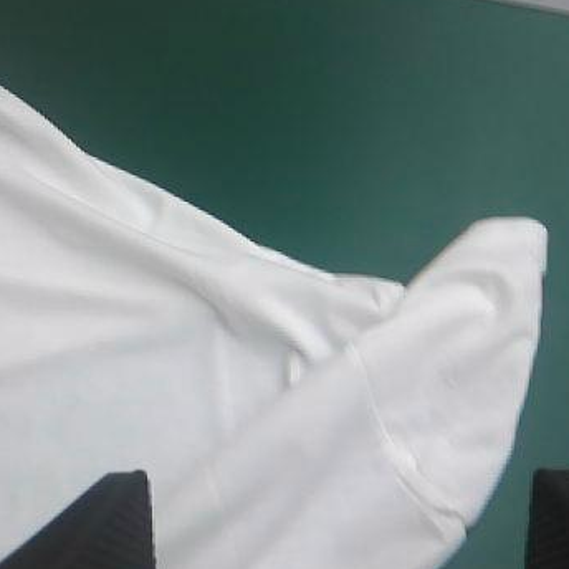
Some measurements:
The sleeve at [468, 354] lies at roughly 46.7 centimeters from the camera.
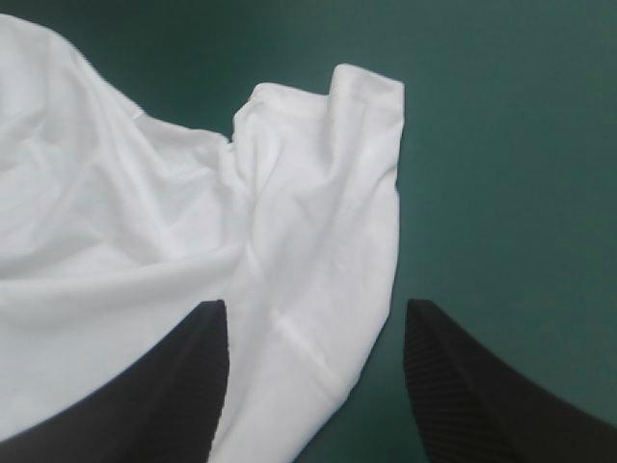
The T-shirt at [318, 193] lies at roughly 31.3 centimeters from the camera.
